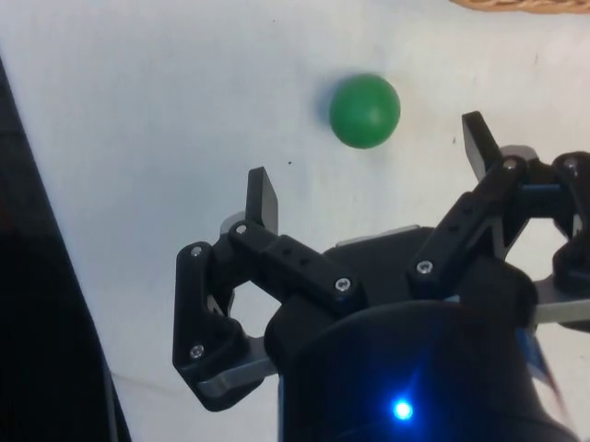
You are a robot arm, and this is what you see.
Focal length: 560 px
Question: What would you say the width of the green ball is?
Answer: 4.2 cm

